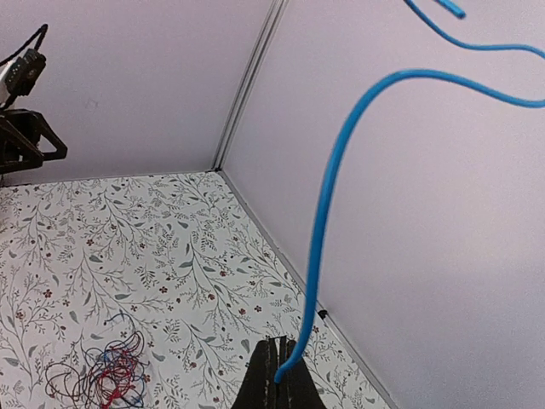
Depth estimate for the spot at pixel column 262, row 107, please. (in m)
The depth is 0.824 metres.
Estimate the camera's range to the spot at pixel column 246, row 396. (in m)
Somewhere near 0.061 metres.
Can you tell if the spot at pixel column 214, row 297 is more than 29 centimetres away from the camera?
Yep
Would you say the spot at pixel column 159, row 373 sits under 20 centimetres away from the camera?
Nope
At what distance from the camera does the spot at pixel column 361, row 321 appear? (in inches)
Approximately 24.3 inches.
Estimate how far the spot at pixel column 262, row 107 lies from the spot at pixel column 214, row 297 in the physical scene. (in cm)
Best guess: 54.3 centimetres.
